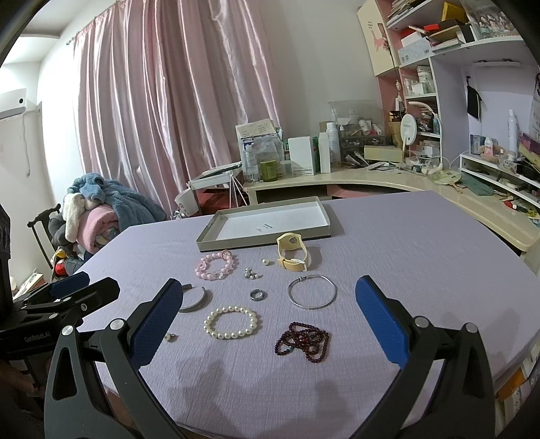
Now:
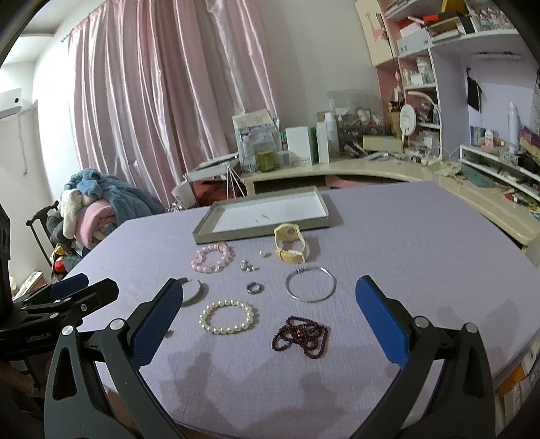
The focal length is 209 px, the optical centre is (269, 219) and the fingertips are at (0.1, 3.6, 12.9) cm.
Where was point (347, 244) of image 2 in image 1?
[348, 248]
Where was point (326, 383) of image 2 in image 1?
[327, 385]
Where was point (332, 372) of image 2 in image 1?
[333, 375]
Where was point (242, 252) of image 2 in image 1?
[245, 260]
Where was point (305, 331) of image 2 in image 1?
[307, 337]
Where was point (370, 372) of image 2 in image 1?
[370, 374]
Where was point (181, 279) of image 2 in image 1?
[185, 285]
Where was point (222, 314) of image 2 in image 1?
[226, 320]
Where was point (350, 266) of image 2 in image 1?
[351, 268]
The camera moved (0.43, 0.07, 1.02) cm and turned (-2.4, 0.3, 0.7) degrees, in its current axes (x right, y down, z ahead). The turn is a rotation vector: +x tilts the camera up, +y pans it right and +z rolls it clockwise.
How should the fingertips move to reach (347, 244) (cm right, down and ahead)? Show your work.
In image 1: (348, 248)
Lens distortion: small
With the camera's turn undone = (348, 248) rotated by (2.4, -0.3, -0.7) degrees = (347, 238)
Parallax in y = 238 − 244 = -6 px, too small to triangulate
Estimated depth ≈ 35.2 cm
Right of the camera ≈ 13.9 cm
Down from the camera ≈ 4.5 cm
From the fingertips = (right, down, depth) − fingertips = (13.9, 4.5, 35.2) − (0.1, 3.6, 12.9) = (13.8, 0.9, 22.3) cm
Would closing now pinch that exact spot? no
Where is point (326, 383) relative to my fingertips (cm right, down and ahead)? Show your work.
In image 1: (327, 385)
Lens distortion: too large to triangulate
Estimated depth ≈ 15.4 cm
Right of the camera ≈ 5.7 cm
Down from the camera ≈ 16.2 cm
From the fingertips = (right, down, depth) − fingertips = (5.7, 16.2, 15.4) − (0.1, 3.6, 12.9) = (5.6, 12.6, 2.5) cm
Would closing now pinch that exact spot? no
